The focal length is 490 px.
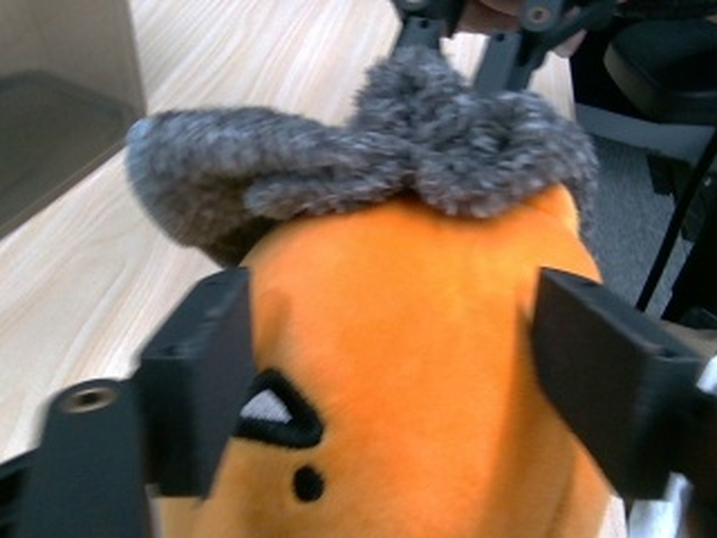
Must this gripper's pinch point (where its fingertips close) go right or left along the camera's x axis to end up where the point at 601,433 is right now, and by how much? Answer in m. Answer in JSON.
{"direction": "right", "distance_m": 0.029}

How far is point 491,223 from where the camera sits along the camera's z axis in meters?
0.114

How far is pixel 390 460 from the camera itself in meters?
0.088

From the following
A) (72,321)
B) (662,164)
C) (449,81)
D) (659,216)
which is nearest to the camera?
(449,81)

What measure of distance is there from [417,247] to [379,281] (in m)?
0.012

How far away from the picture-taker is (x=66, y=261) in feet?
0.754

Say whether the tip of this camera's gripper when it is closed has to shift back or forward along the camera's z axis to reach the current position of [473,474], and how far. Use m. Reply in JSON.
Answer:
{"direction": "back", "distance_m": 0.024}

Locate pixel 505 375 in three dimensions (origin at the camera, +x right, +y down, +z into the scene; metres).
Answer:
(0.026, 0.019, 0.085)

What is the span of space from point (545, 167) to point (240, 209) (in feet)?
0.244

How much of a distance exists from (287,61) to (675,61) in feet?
0.823

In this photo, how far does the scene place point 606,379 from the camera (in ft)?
0.239

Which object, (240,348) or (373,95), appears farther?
(373,95)

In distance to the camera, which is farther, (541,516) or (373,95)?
(373,95)

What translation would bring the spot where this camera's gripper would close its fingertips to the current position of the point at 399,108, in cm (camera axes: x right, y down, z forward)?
(0.2, -4.5, 0.3)

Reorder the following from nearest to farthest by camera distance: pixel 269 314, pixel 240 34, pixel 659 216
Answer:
1. pixel 269 314
2. pixel 240 34
3. pixel 659 216

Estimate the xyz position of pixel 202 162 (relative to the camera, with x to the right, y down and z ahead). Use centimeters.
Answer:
(-3.8, -2.6, 11.6)

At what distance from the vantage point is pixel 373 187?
0.109 metres

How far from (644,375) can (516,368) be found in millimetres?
24

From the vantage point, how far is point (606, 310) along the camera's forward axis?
7.6cm

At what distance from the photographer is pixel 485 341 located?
0.295 feet

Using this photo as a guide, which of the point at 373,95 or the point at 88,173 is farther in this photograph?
the point at 88,173

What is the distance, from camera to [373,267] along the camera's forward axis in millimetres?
105

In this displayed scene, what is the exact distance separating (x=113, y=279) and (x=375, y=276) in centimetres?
16.9

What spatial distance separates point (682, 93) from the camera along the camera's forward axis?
0.898 feet

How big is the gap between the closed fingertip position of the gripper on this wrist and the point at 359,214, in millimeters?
21

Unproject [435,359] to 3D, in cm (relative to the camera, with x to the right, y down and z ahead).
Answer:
(1.5, 1.8, 9.6)

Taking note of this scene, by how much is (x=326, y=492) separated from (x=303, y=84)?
0.304 m
